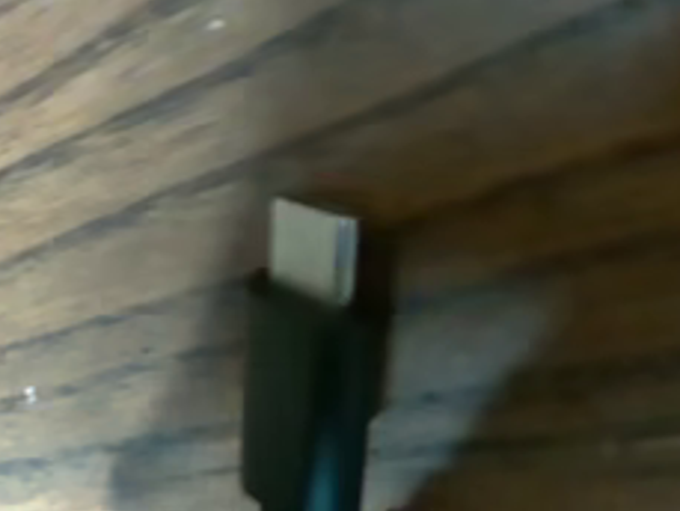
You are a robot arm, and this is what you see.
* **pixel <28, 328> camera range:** 10.1 cm
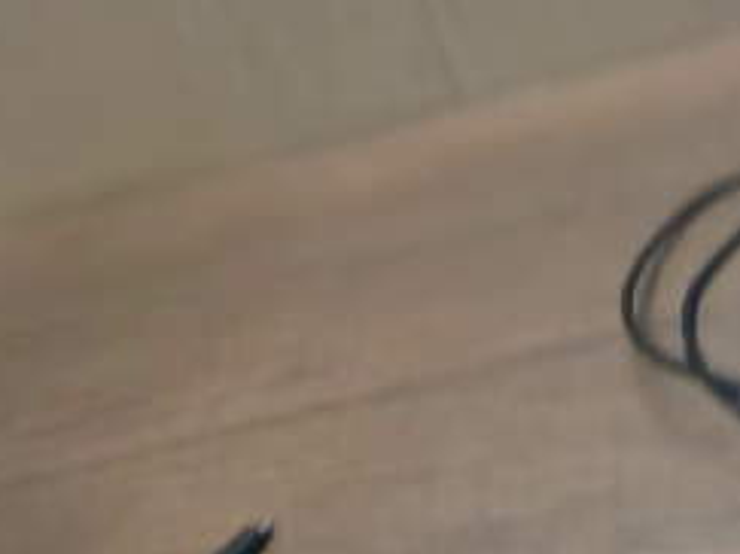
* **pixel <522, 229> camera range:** 47.8 cm
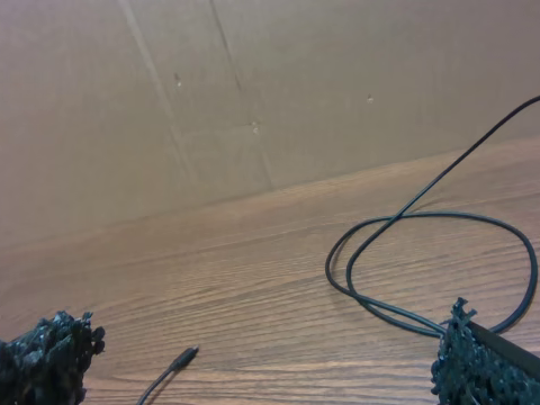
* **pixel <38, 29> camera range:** 60.9 cm
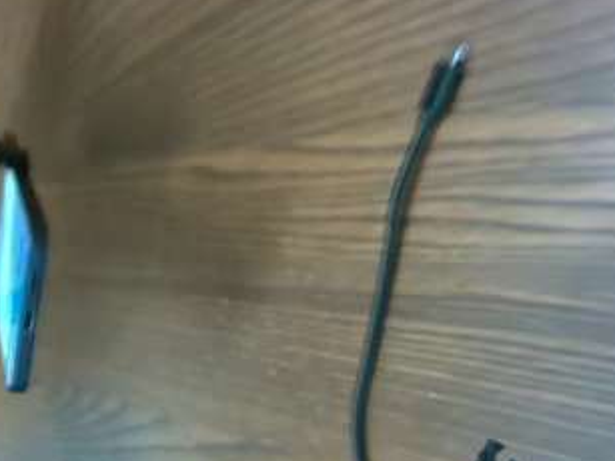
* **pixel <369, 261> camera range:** 30.7 cm
